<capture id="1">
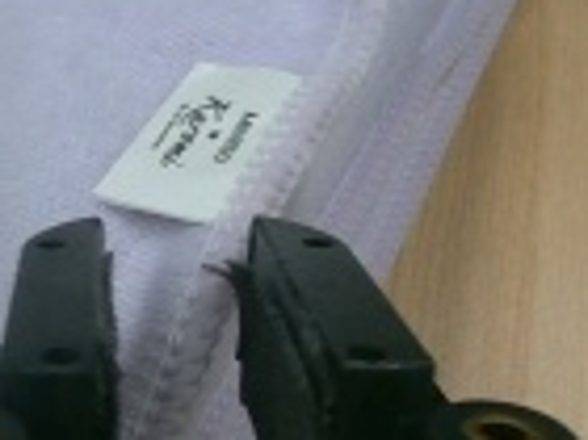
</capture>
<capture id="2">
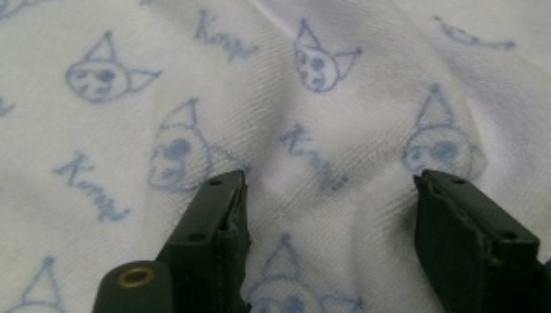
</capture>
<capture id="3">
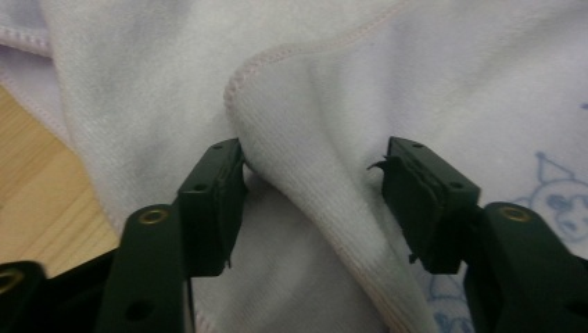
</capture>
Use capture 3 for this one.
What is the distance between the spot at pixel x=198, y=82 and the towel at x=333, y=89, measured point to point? Just about 2.1 in.
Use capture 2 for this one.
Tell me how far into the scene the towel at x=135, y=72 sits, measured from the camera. Roughly 4.9 in.
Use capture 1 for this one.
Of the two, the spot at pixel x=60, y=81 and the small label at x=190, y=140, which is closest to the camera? The closer one is the small label at x=190, y=140.
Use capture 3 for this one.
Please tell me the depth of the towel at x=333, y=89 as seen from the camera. It's about 4.6 in away.
